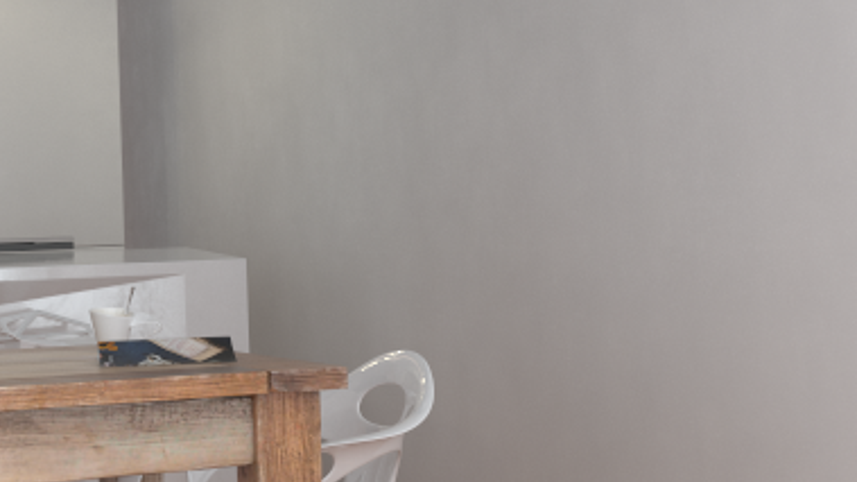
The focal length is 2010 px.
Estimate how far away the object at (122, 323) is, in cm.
360.8
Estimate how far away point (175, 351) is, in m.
3.306
